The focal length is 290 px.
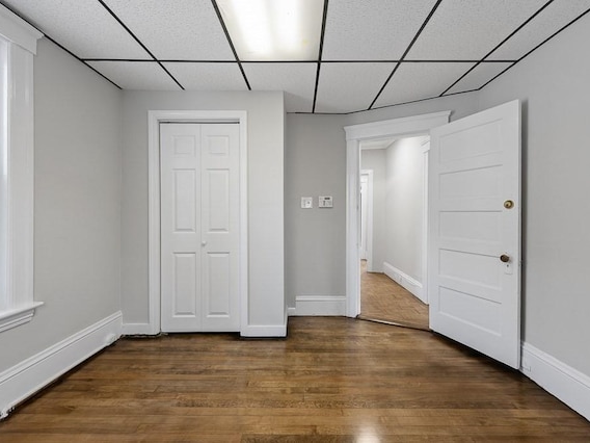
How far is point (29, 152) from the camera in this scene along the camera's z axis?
1.90 m

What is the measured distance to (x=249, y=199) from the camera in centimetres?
282

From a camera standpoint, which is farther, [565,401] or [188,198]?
[188,198]

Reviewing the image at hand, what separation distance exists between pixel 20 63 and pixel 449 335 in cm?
382

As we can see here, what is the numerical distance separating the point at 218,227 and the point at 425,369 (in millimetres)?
2169

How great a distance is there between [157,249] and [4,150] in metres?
1.34

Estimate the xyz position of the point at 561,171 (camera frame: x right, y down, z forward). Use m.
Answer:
(1.75, -0.33, 1.87)

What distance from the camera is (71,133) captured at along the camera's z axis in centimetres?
224

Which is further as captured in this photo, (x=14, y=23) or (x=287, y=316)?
(x=287, y=316)

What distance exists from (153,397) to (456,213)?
274cm

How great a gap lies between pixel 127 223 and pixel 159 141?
838 millimetres

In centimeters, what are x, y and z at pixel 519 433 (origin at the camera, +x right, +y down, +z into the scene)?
(123, 116, 156)

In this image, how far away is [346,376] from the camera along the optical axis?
6.93 feet

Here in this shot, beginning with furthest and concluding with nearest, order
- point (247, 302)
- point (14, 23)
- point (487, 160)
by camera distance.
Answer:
1. point (247, 302)
2. point (487, 160)
3. point (14, 23)

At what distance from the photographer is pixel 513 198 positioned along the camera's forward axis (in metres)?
2.15

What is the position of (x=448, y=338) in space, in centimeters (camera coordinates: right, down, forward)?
(146, 111, 274)

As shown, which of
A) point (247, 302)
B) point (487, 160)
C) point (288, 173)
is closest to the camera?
point (487, 160)

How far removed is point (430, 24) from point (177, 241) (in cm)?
268

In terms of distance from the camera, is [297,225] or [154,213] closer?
[154,213]

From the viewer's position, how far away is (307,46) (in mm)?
2018

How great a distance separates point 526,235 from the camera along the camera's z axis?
217 centimetres

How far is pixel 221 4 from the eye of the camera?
164 cm

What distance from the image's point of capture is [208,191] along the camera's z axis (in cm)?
288
